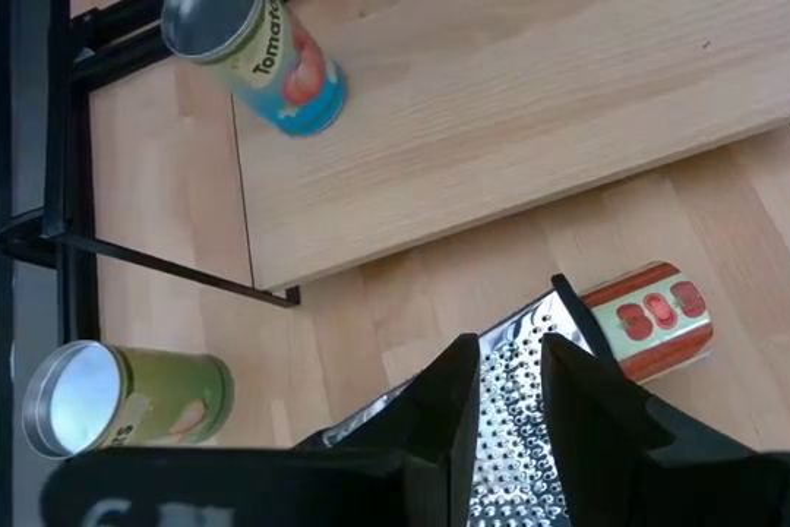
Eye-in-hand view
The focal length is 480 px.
From the camera's view, which side of the metal grater located at 511,417 should you push, right or left, to slide it toward the red-labelled can located at 650,319?
left
After swapping the positions of the red-labelled can located at 650,319 and the metal grater located at 511,417 in an editor, which side of the red-labelled can located at 650,319 is the metal grater located at 511,417 on, left or right?
right
If the image is revealed gradually from the bottom up, which of the red-labelled can located at 650,319 or the metal grater located at 511,417 appears last?
the red-labelled can
